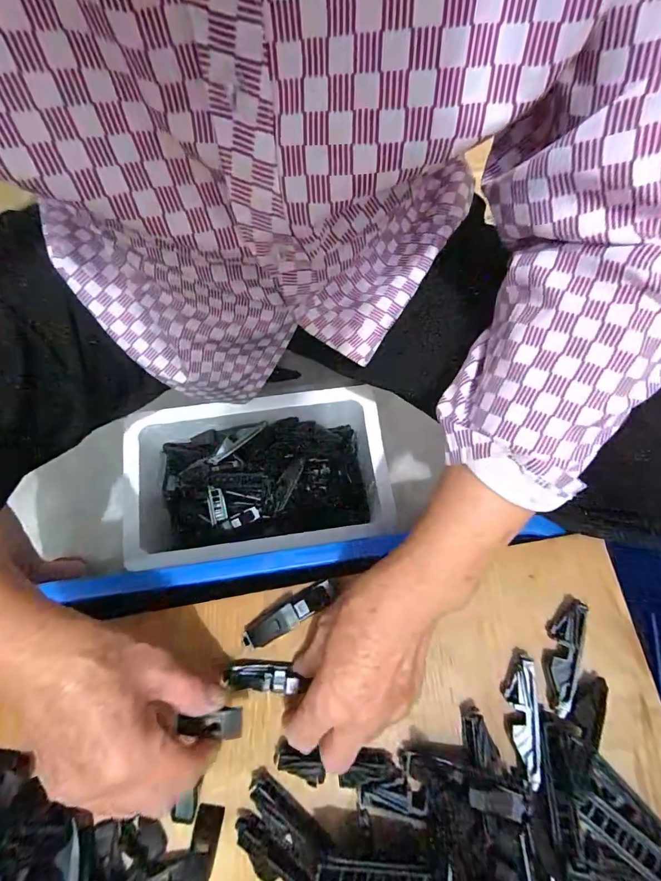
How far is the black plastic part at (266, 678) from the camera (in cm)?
29.3
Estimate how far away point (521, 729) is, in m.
0.282
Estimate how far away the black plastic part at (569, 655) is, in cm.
30.3
